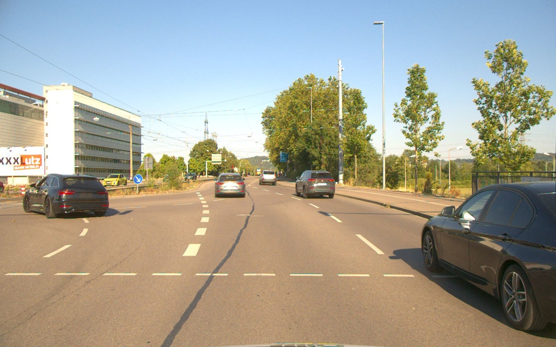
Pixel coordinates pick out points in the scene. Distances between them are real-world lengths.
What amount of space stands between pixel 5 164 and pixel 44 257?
7589 centimetres

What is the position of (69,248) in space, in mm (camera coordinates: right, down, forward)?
(-4373, 1527, 9599)

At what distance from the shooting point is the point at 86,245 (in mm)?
9971

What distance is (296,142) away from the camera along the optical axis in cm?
6028

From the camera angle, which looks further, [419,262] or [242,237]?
[242,237]

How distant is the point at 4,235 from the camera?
11579mm

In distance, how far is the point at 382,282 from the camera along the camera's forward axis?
21.7 feet

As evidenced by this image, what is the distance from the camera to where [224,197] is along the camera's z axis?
2815 cm

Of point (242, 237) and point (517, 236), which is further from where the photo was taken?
point (242, 237)

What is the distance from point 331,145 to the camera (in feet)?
194

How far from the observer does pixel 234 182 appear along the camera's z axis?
27.2 metres

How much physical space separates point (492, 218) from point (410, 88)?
27.9 m

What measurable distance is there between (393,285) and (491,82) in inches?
700

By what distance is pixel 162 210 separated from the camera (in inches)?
750

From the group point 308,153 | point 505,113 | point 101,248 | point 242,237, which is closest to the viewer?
point 101,248

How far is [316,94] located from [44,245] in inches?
2141

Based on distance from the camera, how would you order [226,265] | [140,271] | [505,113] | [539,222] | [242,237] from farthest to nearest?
[505,113]
[242,237]
[226,265]
[140,271]
[539,222]

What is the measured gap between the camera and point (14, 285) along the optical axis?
6540 mm

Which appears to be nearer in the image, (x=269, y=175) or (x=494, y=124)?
(x=494, y=124)

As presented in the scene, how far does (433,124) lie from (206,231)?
23.2 meters

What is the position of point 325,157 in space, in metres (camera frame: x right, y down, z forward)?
(5.01, -1.44, 54.15)

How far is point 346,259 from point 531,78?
1759cm

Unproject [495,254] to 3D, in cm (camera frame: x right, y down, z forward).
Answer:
(240, 90, 527)
